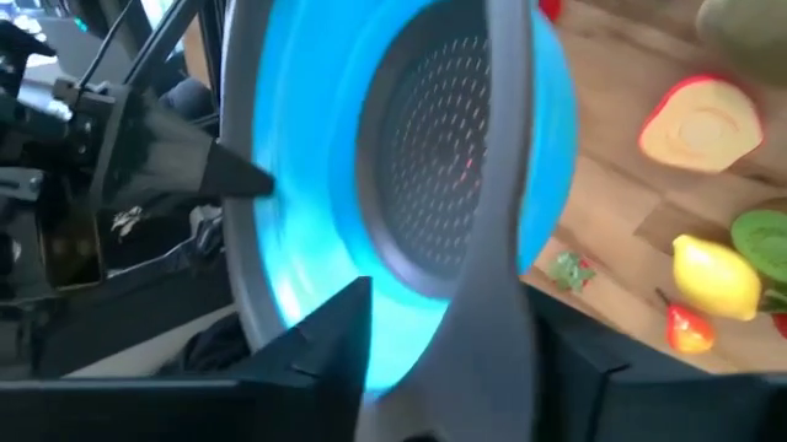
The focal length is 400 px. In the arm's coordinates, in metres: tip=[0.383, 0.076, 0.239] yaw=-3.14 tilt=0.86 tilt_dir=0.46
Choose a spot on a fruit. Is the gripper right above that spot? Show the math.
Fruit: pixel (717, 280)
Where the gripper would land: (685, 91)
Error right in the picture ~ 0.063 m
Error up in the picture ~ -0.104 m
Picture right, in the arm's axes = (cos(yaw), sin(yaw)) = (cos(-3.14), sin(-3.14)) = (-1.000, -0.002)
Picture up, in the arm's axes = (-sin(yaw), cos(yaw)) = (0.002, -1.000)
Move = error right * picture right + error up * picture up = 0.063 * (-1.000, -0.002) + (-0.104) * (0.002, -1.000) = (-0.063, 0.104) m
New position = tip + move = (0.383, 0.076) + (-0.063, 0.104) = (0.320, 0.180) m
Distance to move = sqrt((-0.063)**2 + 0.104**2) = 0.122 m
Lined up (within 0.02 m)? 0.122 >= 0.02, so no
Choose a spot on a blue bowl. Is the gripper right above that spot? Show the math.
Blue bowl: pixel (328, 41)
Where the gripper would land: (685, 91)
Error right in the picture ~ -0.112 m
Error up in the picture ~ 0.032 m
Picture right, in the arm's axes = (cos(yaw), sin(yaw)) = (cos(-3.14), sin(-3.14)) = (-1.000, -0.002)
Picture up, in the arm's axes = (-sin(yaw), cos(yaw)) = (0.002, -1.000)
Move = error right * picture right + error up * picture up = -0.112 * (-1.000, -0.002) + 0.032 * (0.002, -1.000) = (0.112, -0.032) m
New position = tip + move = (0.383, 0.076) + (0.112, -0.032) = (0.495, 0.044) m
Distance to move = sqrt(0.112**2 + (-0.032)**2) = 0.116 m
Lined up (within 0.02 m)? 0.116 >= 0.02, so no
